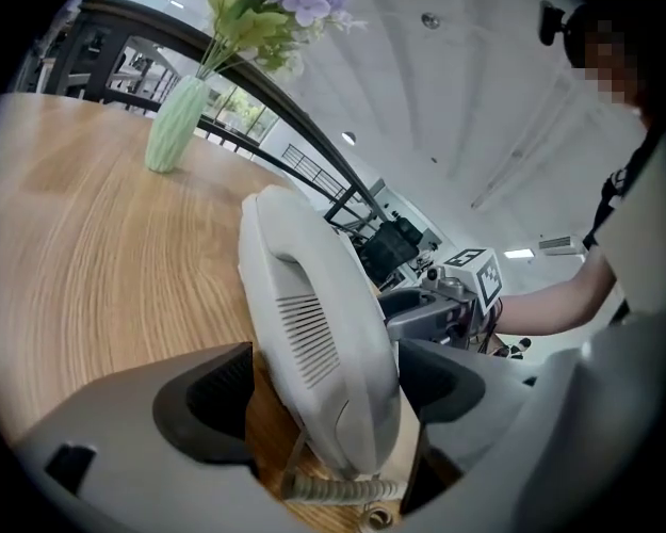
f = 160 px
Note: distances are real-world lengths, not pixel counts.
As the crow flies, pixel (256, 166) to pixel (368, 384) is twenty-four inches.
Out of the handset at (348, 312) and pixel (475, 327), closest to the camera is the handset at (348, 312).
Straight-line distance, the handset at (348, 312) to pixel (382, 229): seventy-three inches.
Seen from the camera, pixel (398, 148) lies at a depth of one hundred seventy-five inches.
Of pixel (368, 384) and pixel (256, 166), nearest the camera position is pixel (368, 384).
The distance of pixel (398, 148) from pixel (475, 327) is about two hundred forty-three inches.
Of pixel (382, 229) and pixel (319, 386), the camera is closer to pixel (319, 386).
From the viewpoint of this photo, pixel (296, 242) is four inches away.
